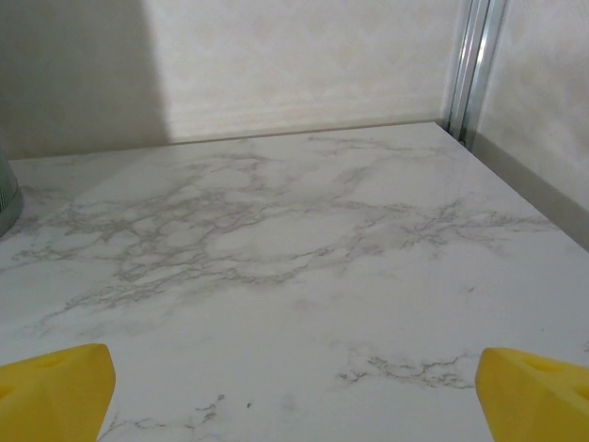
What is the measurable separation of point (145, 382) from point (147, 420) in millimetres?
23

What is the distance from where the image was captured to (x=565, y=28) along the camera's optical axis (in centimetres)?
33.7

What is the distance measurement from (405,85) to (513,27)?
125mm

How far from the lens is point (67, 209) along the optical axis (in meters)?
0.352

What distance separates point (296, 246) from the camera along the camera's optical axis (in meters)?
0.293

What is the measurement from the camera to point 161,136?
47.4 centimetres

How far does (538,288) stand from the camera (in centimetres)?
24.7

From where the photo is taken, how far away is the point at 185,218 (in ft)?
1.088

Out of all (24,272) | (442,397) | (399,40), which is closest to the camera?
(442,397)

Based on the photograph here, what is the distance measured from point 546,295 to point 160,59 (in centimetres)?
43.4

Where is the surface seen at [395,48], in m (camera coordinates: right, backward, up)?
(0.122, -0.447, 0.209)

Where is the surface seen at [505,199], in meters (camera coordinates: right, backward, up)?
(0.192, -0.335, 0.019)

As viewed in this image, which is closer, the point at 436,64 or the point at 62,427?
the point at 62,427

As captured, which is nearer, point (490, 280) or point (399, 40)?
point (490, 280)

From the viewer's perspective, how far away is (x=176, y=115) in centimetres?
46.0

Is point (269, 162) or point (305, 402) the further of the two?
point (269, 162)

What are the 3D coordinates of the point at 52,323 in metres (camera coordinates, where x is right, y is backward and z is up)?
(-0.159, -0.239, -0.067)

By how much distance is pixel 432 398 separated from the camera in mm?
189

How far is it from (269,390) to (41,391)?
0.144m

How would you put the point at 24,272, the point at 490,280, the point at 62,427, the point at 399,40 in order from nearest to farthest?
the point at 62,427, the point at 490,280, the point at 24,272, the point at 399,40

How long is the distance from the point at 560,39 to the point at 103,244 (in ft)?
1.468

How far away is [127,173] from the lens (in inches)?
16.02

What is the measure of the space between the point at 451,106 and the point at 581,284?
0.308 metres
